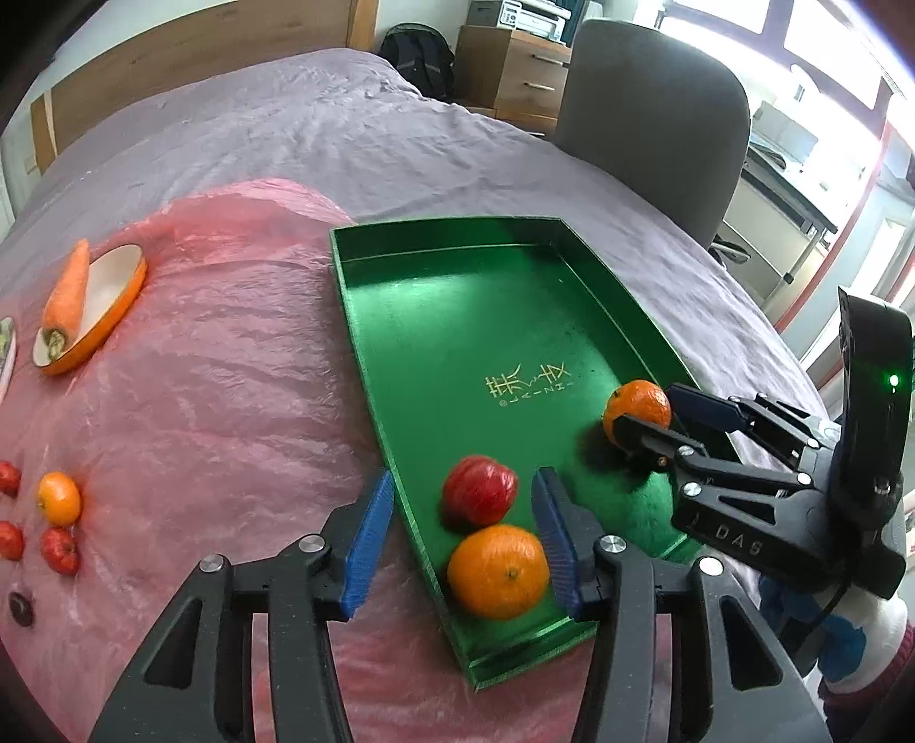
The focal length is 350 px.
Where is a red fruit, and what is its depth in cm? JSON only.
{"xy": [479, 498], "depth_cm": 15.1}
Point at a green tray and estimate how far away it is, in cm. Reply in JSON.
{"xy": [458, 320], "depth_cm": 24.6}
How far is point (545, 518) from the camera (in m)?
0.100
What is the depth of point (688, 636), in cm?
5.0
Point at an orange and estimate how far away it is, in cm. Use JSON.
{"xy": [498, 572], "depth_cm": 12.6}
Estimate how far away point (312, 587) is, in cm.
6.4
